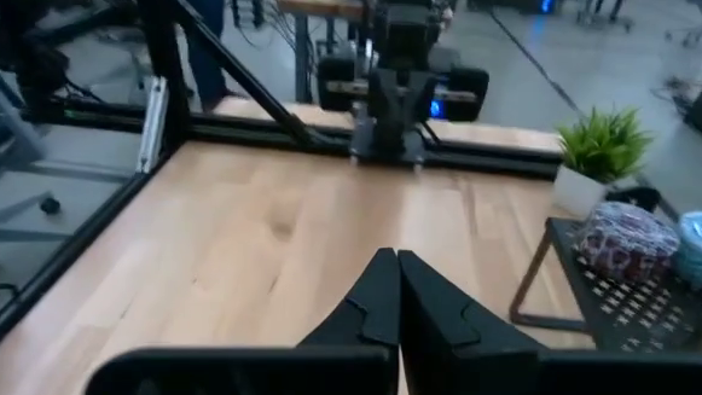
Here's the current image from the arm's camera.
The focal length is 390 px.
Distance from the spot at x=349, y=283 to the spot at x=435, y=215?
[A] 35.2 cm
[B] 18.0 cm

B

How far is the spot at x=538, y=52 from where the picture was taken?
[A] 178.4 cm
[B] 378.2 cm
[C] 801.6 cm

B

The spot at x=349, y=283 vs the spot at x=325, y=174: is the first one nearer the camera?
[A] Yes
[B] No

A

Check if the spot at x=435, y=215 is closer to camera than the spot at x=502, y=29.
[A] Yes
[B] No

A

